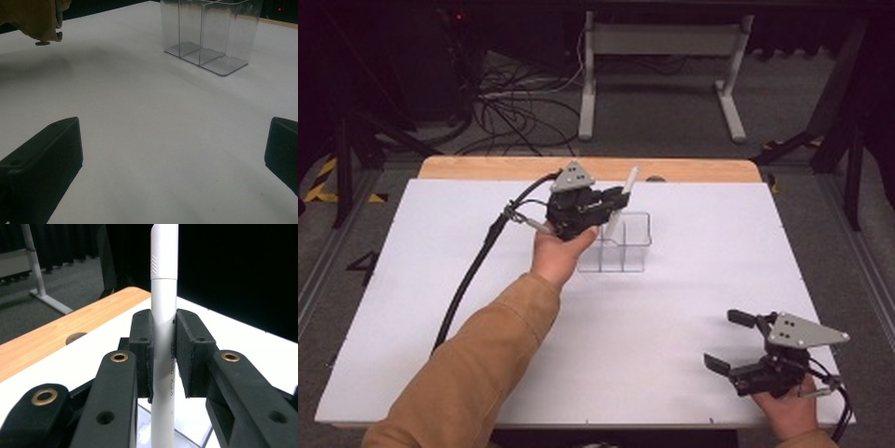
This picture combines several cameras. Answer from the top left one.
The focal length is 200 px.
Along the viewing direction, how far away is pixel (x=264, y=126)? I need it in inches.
7.3 inches

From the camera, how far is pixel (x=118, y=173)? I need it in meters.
0.159 meters

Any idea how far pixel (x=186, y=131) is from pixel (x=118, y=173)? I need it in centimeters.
7.3 centimeters

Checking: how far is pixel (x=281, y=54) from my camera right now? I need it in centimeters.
30.2 centimeters

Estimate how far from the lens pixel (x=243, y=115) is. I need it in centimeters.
20.1 centimeters

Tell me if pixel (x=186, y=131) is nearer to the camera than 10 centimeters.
no

